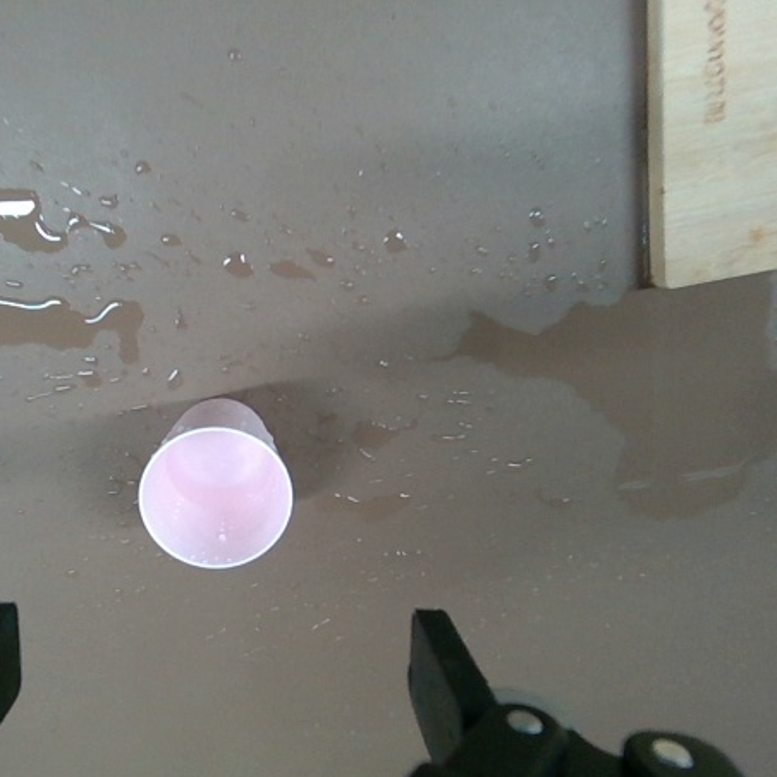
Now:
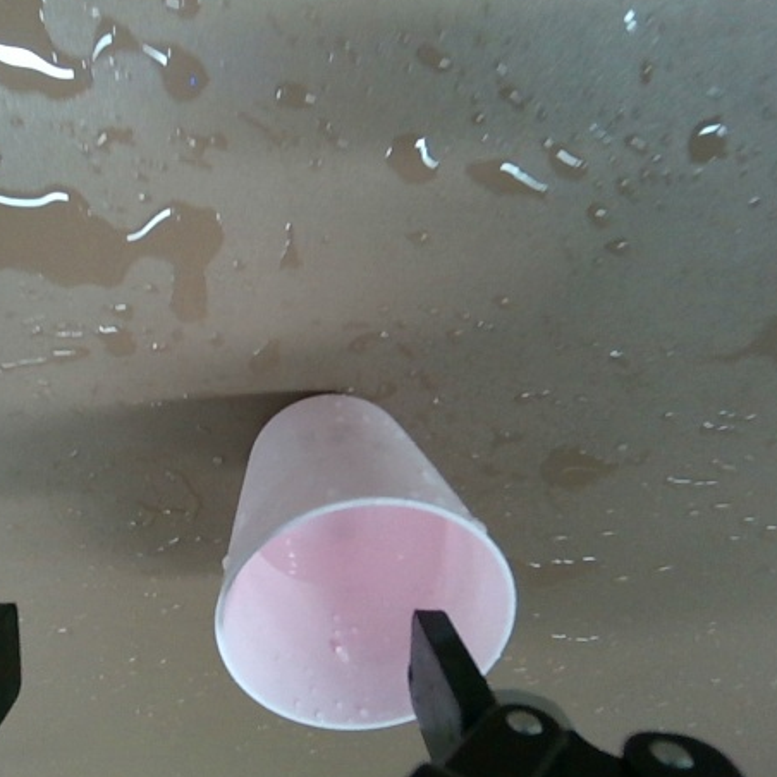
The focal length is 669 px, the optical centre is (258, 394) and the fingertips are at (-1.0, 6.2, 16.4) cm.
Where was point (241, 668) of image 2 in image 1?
[157, 533]
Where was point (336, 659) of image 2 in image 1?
[217, 539]
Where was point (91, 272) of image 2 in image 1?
[74, 341]
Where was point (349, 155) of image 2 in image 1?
[206, 266]
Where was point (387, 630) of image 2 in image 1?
[247, 523]
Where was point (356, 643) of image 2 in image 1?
[230, 532]
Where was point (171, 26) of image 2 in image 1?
[105, 213]
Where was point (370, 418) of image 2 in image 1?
[230, 405]
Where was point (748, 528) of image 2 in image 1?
[496, 465]
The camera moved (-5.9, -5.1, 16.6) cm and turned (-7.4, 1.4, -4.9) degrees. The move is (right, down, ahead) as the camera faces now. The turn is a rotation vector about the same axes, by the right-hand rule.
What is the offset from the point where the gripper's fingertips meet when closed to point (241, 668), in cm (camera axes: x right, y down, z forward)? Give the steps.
Same point in image 1: (157, 533)
Lens distortion: small
Without the rotation = (157, 533) rotated by (7.4, -1.4, 4.9) degrees = (134, 436)
Shift in y = 436 - 668 = -232 px
Pixels from centre = 436 - 394 = 42 px
Depth = (focal length * move down - pixels from centre * move ahead) / shift = (669 * (-5.1) - 42 * 16.6) / (-232) = (-3411.9 - 697.2) / (-232) = -4109.1 / (-232) = 17.7 cm
Right of the camera = (x - centre x) * depth / focal length = (241 - 258) * 17.7 / 669 = -0.4 cm
Down from the camera = (y - centre y) * depth / focal length = (668 - 394) * 17.7 / 669 = 7.2 cm
From the fingertips = (right, down, depth) - fingertips = (-0.4, 7.2, 17.7) - (-1.0, 6.2, 16.4) = (0.6, 1.0, 1.3) cm
Between the fingers? maybe
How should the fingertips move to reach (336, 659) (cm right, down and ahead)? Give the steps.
Same point in image 1: (217, 539)
Lens distortion: small
Without the rotation = (217, 539) rotated by (7.4, -1.4, 4.9) degrees = (193, 446)
Shift in y = 446 - 659 = -213 px
Pixels from centre = 446 - 394 = 52 px
Depth = (focal length * move down - pixels from centre * move ahead) / shift = (669 * (-5.1) - 52 * 16.6) / (-213) = (-3411.9 - 863.2) / (-213) = -4275.1 / (-213) = 20.1 cm
Right of the camera = (x - centre x) * depth / focal length = (336 - 258) * 20.1 / 669 = 2.3 cm
Down from the camera = (y - centre y) * depth / focal length = (659 - 394) * 20.1 / 669 = 8.0 cm
From the fingertips = (right, down, depth) - fingertips = (2.3, 8.0, 20.1) - (-1.0, 6.2, 16.4) = (3.3, 1.8, 3.7) cm
Between the fingers? no
